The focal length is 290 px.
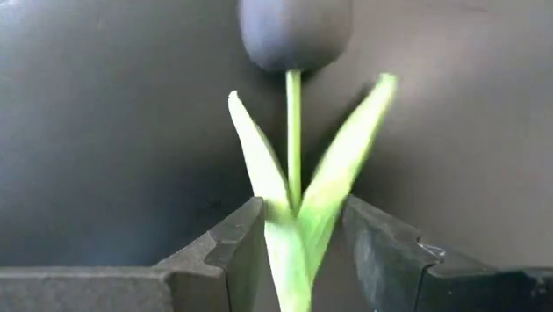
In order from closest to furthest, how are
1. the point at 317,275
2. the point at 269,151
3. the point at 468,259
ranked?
the point at 468,259
the point at 269,151
the point at 317,275

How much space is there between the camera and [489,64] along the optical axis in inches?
4.50

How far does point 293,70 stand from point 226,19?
0.037 metres

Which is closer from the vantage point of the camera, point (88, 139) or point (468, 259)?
point (468, 259)

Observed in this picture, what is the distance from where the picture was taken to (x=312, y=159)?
11.7cm

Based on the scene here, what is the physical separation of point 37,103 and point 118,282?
4.57 inches

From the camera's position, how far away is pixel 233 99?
0.362 ft

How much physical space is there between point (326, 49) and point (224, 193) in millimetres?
69

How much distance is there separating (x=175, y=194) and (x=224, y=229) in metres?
0.052

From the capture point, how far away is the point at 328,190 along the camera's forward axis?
0.103 m

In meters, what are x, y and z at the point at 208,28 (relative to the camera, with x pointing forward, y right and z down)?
(0.111, -0.027, -0.050)

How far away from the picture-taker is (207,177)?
4.65 inches

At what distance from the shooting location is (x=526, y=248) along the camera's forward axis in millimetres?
124

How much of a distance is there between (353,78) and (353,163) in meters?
0.036

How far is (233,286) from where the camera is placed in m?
0.063

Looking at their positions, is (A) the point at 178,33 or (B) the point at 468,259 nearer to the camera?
(B) the point at 468,259

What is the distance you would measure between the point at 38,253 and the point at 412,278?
5.76 inches

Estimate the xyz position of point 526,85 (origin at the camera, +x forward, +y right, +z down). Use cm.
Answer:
(11.6, 10.3, -2.9)

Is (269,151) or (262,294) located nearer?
(269,151)

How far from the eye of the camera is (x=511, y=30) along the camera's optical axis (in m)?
0.113

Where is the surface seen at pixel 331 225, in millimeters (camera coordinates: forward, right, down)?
(106, 20, 26)

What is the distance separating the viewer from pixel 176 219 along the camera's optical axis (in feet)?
0.395

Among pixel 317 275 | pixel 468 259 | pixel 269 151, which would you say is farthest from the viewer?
pixel 317 275
